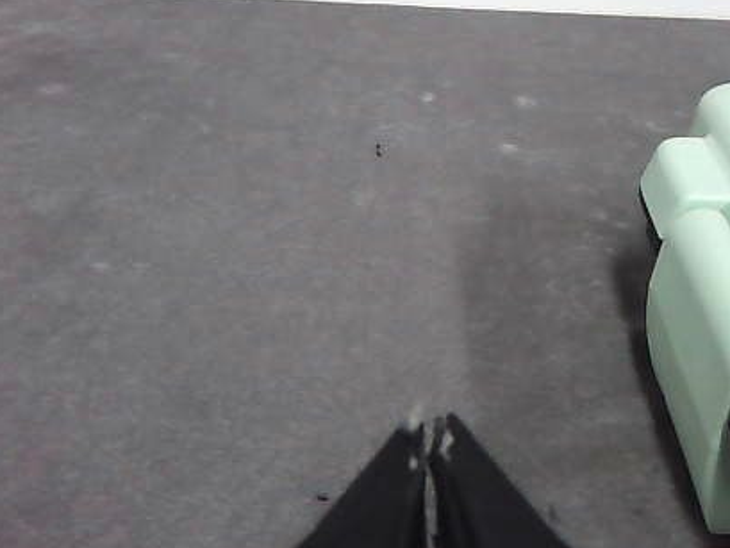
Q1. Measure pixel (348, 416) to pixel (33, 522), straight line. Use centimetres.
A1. 10.3

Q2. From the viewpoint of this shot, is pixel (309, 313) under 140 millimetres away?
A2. Nope

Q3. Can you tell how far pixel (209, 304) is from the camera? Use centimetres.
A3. 34.4

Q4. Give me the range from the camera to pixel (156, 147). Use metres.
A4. 0.458

